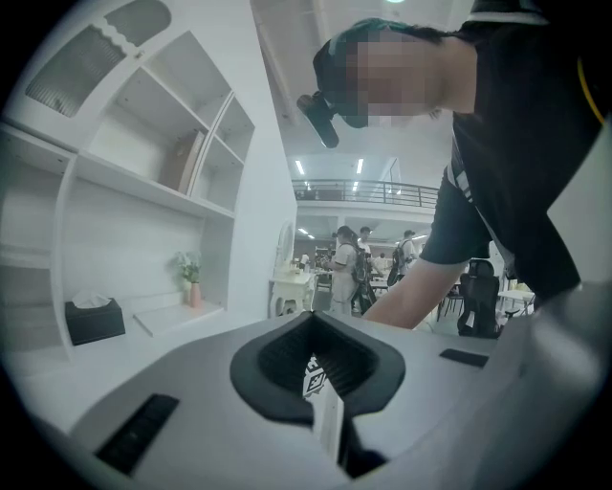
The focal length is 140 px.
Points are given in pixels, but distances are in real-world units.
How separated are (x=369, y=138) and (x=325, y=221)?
335.5 centimetres

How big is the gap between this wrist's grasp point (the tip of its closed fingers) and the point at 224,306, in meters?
0.815

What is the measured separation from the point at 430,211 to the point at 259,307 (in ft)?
17.465

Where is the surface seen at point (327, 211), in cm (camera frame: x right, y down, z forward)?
(66.7, -102.2, 467.5)

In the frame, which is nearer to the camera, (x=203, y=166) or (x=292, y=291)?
(x=203, y=166)

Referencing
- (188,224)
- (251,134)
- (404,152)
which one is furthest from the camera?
(404,152)

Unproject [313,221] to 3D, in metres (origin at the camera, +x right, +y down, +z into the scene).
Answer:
(0.217, -0.758, 5.317)

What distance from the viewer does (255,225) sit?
1479 millimetres

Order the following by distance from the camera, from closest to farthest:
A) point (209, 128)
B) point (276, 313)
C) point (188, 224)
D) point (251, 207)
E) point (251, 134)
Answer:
point (209, 128)
point (188, 224)
point (251, 134)
point (251, 207)
point (276, 313)

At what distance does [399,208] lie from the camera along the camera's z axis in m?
4.024

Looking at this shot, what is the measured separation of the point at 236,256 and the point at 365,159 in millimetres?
5210

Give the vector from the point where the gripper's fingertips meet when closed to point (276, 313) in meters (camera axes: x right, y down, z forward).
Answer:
(-0.417, 0.908, 1.682)

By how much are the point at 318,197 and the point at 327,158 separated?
1486 mm

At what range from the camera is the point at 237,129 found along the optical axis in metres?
0.807

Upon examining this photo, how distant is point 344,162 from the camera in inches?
184.46

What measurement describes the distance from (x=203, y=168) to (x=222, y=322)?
2.904 feet

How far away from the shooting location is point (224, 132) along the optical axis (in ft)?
2.667

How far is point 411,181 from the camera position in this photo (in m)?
3.981

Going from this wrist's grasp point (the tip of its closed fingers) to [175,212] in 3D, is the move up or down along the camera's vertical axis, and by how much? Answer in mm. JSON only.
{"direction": "up", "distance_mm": 206}

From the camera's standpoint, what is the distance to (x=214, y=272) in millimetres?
737

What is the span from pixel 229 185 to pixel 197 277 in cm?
55.3

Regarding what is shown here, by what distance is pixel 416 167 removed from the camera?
3.901 m

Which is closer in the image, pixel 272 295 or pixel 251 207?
pixel 251 207

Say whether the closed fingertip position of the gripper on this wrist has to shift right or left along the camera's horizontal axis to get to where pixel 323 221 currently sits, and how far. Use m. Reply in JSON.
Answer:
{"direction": "right", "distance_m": 0.600}

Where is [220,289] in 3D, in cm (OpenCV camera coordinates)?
(-48.8, 26.8, 71.7)

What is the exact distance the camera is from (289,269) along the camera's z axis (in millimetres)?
2481

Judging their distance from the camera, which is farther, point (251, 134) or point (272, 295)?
point (272, 295)
